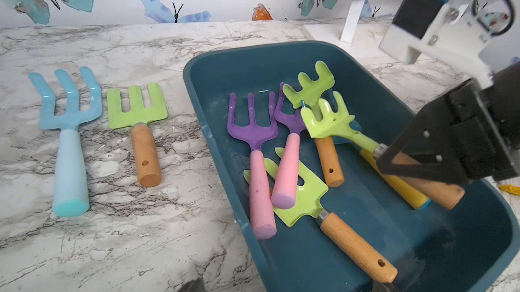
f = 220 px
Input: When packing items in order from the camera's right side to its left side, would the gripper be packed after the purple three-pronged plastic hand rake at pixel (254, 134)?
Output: no
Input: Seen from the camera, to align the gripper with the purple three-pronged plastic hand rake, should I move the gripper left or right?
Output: left
